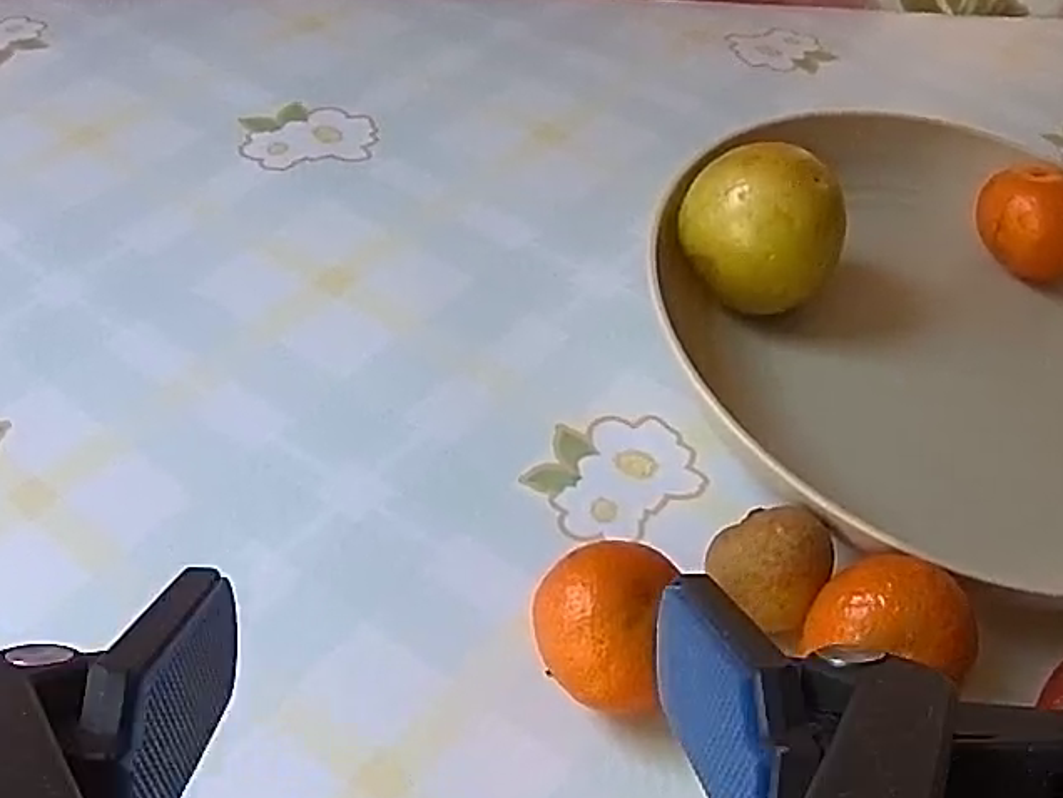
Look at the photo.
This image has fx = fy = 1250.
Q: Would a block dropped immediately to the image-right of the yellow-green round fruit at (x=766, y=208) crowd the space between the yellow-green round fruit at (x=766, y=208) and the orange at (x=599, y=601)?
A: no
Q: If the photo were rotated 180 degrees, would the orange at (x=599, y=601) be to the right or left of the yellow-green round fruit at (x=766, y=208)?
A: right
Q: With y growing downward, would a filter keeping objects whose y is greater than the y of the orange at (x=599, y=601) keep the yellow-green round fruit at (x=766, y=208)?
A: no
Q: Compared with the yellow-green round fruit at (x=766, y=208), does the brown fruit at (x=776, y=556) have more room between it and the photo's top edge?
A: yes
